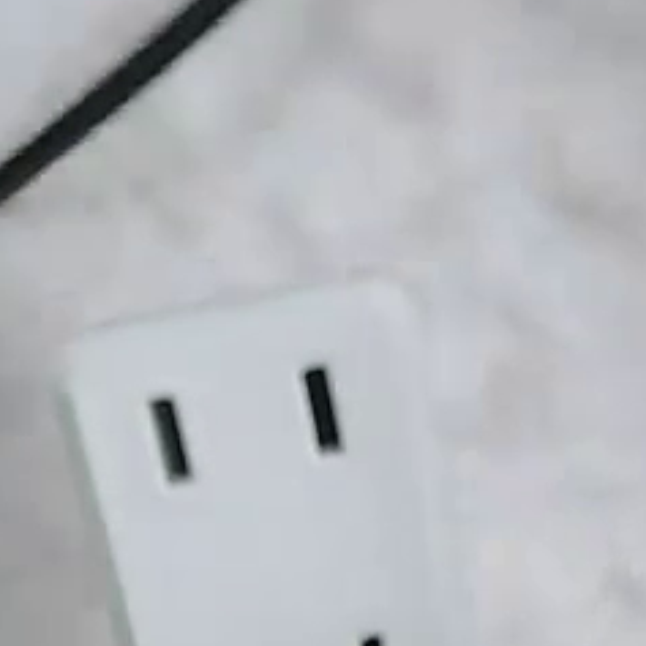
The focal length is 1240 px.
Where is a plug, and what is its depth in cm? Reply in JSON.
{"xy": [252, 440], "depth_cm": 9.5}
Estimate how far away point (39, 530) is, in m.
0.171
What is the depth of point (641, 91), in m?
0.147
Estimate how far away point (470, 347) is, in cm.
16.0
